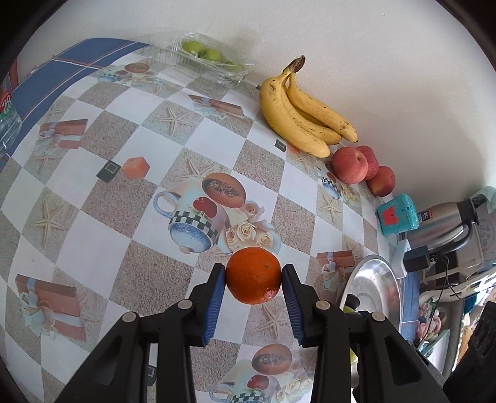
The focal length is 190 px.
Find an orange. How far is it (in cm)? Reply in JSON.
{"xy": [252, 270], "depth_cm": 11.2}
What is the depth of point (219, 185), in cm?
21.3
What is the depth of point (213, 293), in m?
0.085
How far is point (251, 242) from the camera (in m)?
0.207
